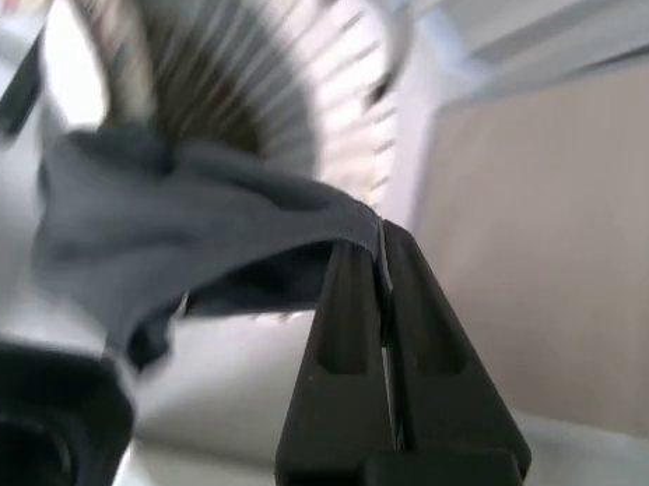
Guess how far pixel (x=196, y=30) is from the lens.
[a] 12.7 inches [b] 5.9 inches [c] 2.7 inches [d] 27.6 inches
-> [d] 27.6 inches
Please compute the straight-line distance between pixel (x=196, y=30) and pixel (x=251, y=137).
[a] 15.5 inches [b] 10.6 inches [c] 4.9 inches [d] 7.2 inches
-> [d] 7.2 inches
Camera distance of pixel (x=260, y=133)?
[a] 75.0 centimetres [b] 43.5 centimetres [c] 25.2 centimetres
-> [a] 75.0 centimetres
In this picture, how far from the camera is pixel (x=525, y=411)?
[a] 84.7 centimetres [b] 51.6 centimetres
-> [a] 84.7 centimetres
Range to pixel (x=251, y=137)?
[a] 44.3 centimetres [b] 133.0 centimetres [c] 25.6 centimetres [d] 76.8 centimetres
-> [d] 76.8 centimetres
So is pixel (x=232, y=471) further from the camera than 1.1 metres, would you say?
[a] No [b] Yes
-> [a] No
